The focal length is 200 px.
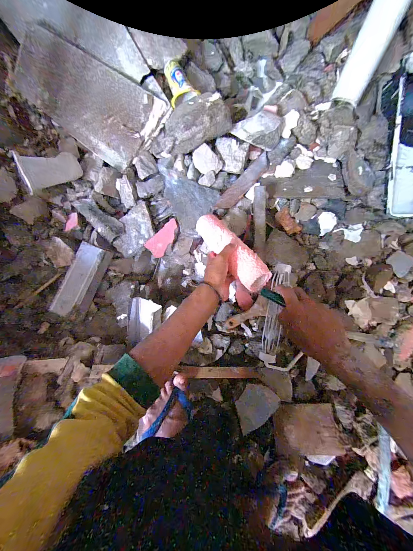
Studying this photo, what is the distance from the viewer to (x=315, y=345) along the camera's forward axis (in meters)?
0.525

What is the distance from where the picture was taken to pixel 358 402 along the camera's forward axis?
0.492 m

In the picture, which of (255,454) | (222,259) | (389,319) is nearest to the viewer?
(222,259)

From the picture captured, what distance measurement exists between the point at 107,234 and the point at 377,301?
754mm

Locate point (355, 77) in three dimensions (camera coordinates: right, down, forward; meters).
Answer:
(0.395, -0.525, 0.527)

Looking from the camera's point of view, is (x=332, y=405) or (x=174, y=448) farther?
(x=332, y=405)

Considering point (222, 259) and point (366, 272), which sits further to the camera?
point (366, 272)

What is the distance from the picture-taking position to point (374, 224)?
1.809 feet

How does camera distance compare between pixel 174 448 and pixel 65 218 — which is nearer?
pixel 174 448

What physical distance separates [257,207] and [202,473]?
61.9 centimetres

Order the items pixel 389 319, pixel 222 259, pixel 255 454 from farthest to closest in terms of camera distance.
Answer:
pixel 389 319, pixel 255 454, pixel 222 259

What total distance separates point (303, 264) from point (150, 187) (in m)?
0.472

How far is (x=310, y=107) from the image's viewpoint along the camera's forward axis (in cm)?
57.6

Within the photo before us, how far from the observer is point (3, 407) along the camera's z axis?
41.8 centimetres

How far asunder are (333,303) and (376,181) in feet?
1.183

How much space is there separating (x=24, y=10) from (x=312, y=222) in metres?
0.931

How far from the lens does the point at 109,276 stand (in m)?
0.542

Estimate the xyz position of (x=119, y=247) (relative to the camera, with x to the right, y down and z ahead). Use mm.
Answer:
(-239, -77, 544)

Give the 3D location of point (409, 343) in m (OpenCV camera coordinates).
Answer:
(0.552, 0.184, 0.541)

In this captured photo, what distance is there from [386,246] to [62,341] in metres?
0.897

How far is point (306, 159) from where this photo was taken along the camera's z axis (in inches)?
22.71

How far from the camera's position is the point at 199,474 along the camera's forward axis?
1.352ft

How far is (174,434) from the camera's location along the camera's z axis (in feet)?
1.360
